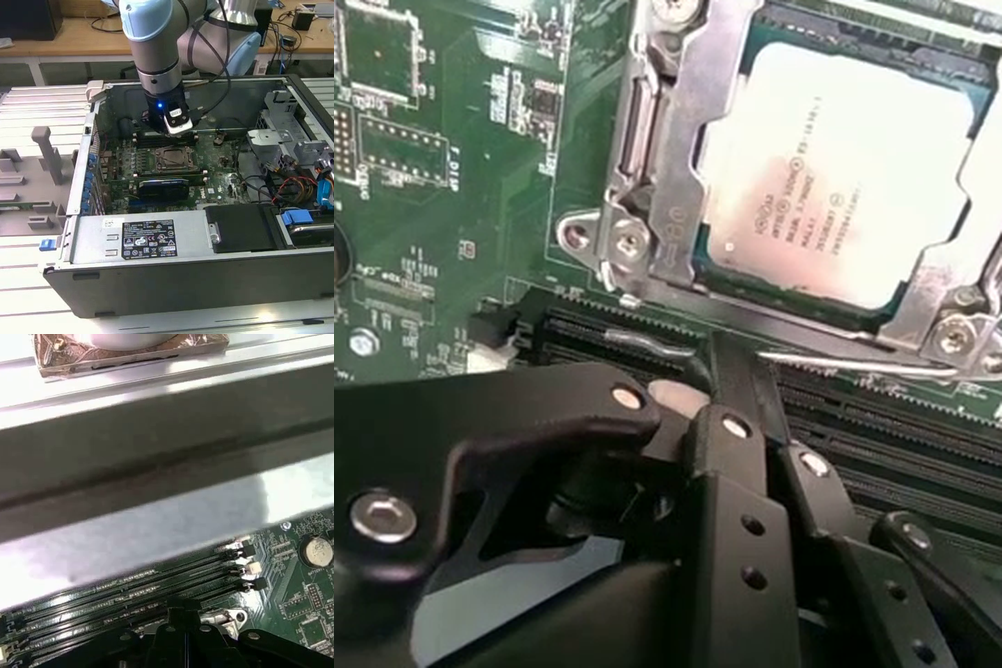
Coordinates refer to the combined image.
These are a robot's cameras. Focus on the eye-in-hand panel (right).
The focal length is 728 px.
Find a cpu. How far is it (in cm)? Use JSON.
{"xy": [828, 173], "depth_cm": 13.3}
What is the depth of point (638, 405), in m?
0.117
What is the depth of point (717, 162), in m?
0.137
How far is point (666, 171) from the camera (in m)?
0.140
